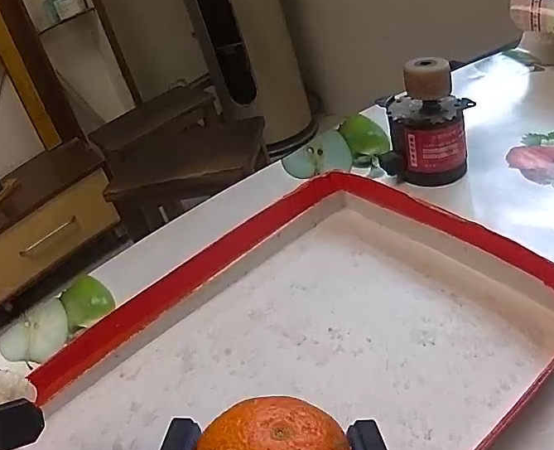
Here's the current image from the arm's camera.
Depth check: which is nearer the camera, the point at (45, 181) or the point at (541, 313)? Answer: point at (541, 313)
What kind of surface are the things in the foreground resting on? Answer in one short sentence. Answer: They are on a white tabletop or cover printed with pictures of fruit.
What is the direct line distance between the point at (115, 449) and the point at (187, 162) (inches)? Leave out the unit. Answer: 38.9
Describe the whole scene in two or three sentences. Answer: A shallow white tray with a red rim sits on a white table decorated with fruit pictures, and an orange citrus fruit is at the bottom edge of the view between two dark gripper tips. Beyond the tray is a small dark bottle with a red label and a brownish top. In the background are a dark wooden stool or chair, a cabinet with a drawer, and a tall beige appliance.
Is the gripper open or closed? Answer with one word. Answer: Open
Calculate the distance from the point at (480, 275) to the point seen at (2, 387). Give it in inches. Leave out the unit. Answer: 10.2
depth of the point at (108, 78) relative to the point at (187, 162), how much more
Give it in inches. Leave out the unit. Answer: 31.3
